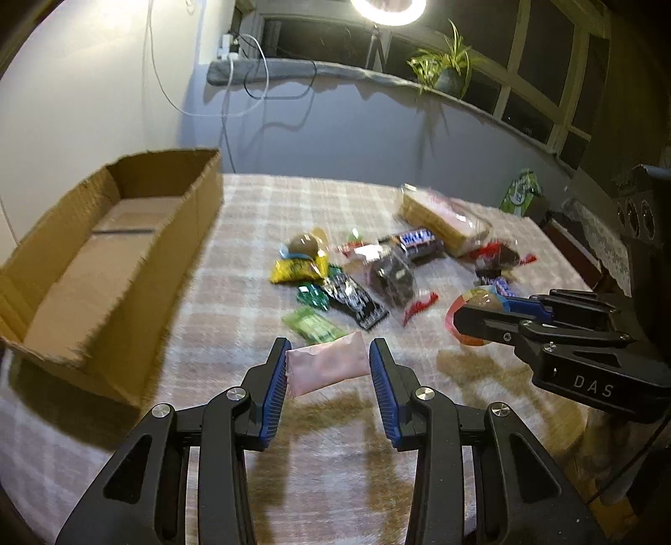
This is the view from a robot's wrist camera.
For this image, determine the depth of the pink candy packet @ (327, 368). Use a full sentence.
The estimated depth of the pink candy packet @ (327, 368) from the camera is 11.1cm.

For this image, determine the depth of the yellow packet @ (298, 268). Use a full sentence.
The estimated depth of the yellow packet @ (298, 268) from the camera is 20.0cm.

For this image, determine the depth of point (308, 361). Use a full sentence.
The estimated depth of point (308, 361) from the camera is 10.9cm.

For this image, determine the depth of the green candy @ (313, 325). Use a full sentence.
The estimated depth of the green candy @ (313, 325) from the camera is 16.9cm.

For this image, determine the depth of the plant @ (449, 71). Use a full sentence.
The estimated depth of the plant @ (449, 71) from the camera is 52.6cm.

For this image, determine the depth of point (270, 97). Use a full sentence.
The estimated depth of point (270, 97) from the camera is 56.7cm.

